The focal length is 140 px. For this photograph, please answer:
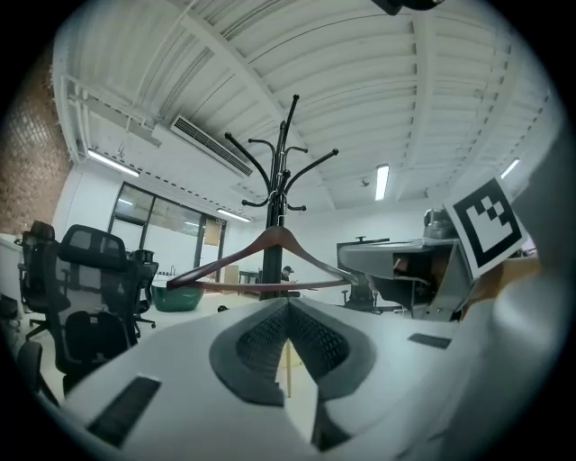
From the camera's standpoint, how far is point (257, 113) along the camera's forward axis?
1948mm

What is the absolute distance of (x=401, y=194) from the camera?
4.017 meters

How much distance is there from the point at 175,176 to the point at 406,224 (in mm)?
8131

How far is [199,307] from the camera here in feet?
11.215

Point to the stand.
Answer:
[275, 212]

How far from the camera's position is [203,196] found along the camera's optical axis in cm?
497.1

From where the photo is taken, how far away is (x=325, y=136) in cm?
241.2

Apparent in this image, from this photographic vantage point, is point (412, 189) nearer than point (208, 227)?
Yes

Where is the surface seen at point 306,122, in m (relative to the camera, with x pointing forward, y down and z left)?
(2.123, -1.947, -0.297)

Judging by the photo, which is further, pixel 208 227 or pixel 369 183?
pixel 208 227

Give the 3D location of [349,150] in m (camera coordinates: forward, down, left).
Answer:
(2.697, -1.746, -1.340)

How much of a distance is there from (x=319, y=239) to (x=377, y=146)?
3935 mm

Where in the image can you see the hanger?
(270, 239)

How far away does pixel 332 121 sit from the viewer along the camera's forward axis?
2.052 m

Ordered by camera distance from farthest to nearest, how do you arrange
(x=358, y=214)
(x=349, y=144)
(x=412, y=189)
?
(x=358, y=214), (x=412, y=189), (x=349, y=144)

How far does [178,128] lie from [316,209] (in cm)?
535.2

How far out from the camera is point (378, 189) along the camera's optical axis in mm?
3228

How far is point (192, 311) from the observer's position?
119.28 inches

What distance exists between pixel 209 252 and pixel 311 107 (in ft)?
22.005
